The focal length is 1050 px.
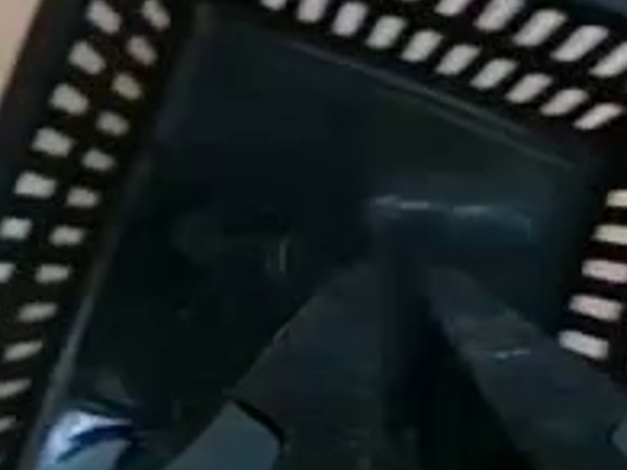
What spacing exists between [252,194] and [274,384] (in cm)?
11.9

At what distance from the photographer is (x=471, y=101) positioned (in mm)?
198

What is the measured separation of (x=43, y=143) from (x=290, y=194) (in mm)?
57

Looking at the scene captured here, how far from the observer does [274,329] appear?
7.77 inches

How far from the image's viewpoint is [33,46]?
14.3cm

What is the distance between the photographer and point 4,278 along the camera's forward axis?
0.516 feet

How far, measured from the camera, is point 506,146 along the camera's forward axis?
0.20 m

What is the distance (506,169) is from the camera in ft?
0.66

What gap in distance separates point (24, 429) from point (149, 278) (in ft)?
0.11

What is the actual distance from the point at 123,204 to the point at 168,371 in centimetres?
3.2

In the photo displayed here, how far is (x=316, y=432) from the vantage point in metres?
0.07

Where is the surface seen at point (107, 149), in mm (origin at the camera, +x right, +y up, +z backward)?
(-35, 15, -180)

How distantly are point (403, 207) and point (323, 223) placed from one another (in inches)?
0.61

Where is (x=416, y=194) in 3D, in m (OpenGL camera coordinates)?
(0.019, 0.008, -0.199)

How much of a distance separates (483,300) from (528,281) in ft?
0.34

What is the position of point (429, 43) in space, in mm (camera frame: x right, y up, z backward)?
(20, 34, -184)

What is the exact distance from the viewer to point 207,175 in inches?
7.71

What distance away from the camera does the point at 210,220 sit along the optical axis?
0.20 meters
